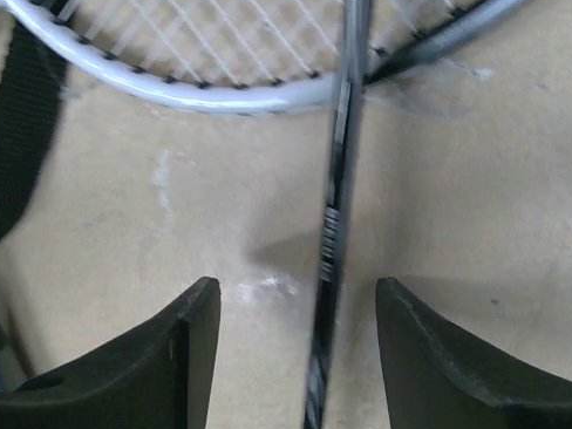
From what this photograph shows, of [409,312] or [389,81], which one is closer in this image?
[409,312]

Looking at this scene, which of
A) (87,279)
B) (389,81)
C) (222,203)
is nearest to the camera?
(389,81)

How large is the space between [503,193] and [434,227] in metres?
0.020

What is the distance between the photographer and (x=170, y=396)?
0.306 feet

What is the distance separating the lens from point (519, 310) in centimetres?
13.9

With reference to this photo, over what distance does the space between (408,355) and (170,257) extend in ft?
0.308

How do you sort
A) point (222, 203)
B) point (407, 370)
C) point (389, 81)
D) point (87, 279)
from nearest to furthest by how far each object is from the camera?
point (407, 370), point (389, 81), point (222, 203), point (87, 279)

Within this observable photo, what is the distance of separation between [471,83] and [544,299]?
0.062 meters

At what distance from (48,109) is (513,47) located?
0.138 m

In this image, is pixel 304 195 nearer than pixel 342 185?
No

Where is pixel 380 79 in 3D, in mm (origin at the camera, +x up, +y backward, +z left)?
(34, -128, -24)

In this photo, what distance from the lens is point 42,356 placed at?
205 mm

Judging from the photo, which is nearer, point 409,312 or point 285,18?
point 409,312

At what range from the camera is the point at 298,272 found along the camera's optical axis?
158mm

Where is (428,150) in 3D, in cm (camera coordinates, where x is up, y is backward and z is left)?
(1.7, -13.5, -3.8)

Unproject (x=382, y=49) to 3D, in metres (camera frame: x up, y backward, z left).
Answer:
(0.041, -0.128, -0.024)

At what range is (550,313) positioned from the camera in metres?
0.137

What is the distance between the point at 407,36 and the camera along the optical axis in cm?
12.6

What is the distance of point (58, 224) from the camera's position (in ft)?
0.597

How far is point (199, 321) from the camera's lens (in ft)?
0.390

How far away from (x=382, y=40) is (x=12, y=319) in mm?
175

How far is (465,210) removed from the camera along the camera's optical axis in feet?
0.447

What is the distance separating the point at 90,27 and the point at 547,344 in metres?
0.160
